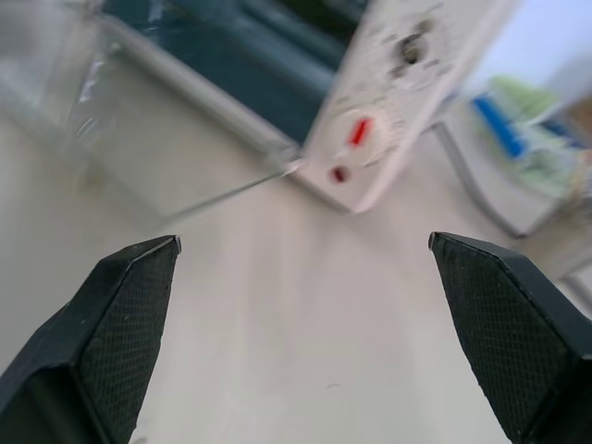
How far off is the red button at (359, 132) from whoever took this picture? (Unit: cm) ~25.3 cm.
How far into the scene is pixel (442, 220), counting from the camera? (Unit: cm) ~35.9 cm.
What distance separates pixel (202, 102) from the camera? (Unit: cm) ~26.8 cm.
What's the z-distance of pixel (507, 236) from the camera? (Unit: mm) ~372 mm.
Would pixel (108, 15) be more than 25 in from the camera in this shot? No.
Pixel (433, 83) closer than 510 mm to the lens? Yes.
